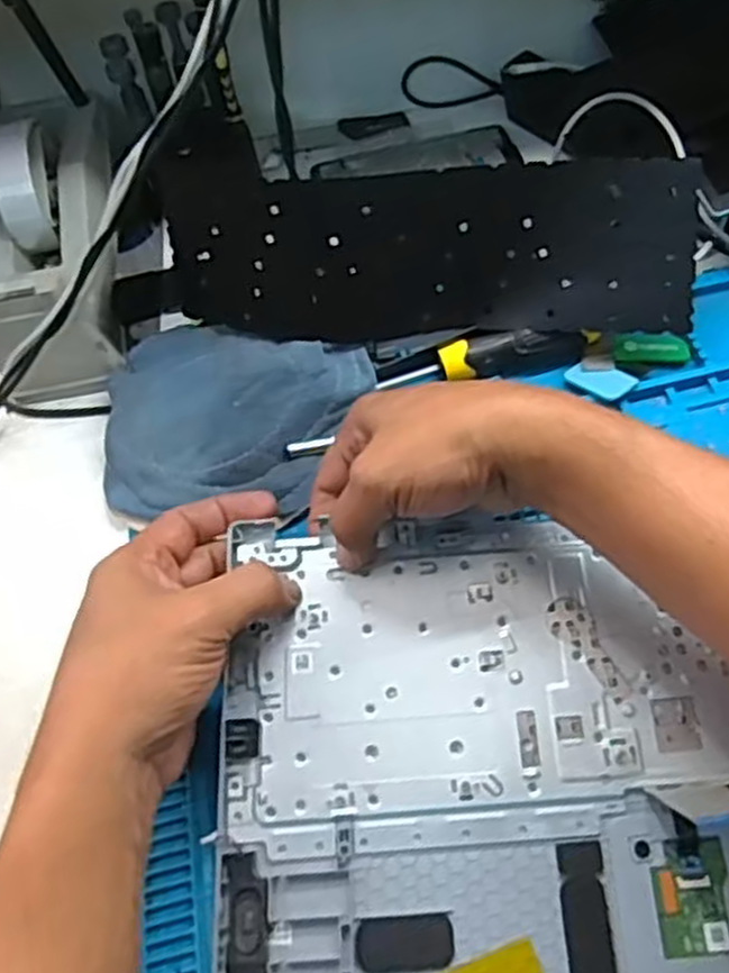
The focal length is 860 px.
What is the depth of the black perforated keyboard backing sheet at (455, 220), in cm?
51.3
